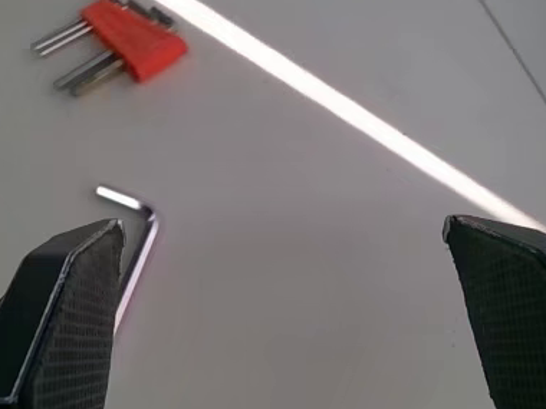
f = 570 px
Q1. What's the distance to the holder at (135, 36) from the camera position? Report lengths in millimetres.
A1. 241 mm

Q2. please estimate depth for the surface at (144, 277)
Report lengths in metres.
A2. 0.189 m

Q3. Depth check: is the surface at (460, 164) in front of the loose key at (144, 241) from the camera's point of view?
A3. Nope

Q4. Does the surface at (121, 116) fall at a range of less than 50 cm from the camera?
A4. Yep

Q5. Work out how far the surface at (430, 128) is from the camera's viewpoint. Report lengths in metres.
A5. 0.277 m

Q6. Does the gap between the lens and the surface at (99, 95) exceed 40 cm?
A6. Nope

